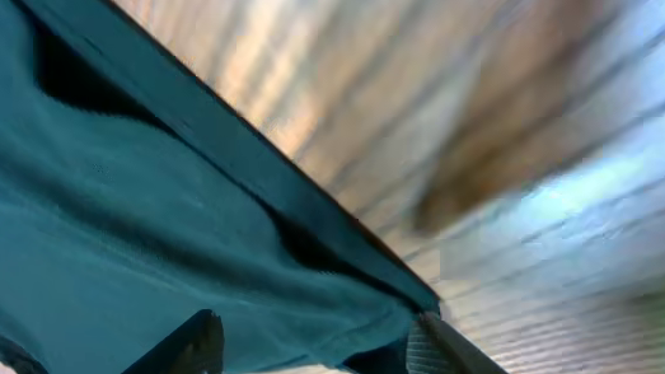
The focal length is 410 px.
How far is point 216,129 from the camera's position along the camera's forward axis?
10.4 cm

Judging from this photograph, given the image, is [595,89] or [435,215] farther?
[435,215]

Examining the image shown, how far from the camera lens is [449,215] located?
0.325 ft

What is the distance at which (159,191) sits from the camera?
0.425 feet

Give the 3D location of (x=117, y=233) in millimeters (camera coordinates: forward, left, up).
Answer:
(155, 83, -18)

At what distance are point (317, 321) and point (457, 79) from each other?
10.0cm

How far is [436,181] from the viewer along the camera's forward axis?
0.093 m

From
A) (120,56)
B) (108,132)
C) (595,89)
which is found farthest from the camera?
(108,132)

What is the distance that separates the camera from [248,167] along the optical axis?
11.0 centimetres

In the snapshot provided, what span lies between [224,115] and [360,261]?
0.056m

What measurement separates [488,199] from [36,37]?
11.9 cm

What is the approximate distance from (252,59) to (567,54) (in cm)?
5.9

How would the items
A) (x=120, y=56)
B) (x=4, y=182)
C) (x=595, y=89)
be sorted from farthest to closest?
(x=4, y=182)
(x=120, y=56)
(x=595, y=89)

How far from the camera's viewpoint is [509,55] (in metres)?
0.070

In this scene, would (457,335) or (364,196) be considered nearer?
(457,335)

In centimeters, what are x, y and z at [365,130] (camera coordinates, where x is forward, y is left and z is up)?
(9.0, -0.7, 1.2)

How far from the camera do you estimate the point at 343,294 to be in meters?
0.130

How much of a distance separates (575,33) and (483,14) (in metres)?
0.014

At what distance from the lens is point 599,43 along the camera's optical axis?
6.5 cm

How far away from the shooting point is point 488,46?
0.070m

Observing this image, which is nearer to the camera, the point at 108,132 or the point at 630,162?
the point at 630,162

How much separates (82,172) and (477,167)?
0.420 ft

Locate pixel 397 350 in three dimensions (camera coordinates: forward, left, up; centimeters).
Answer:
(14.3, -2.2, -5.6)
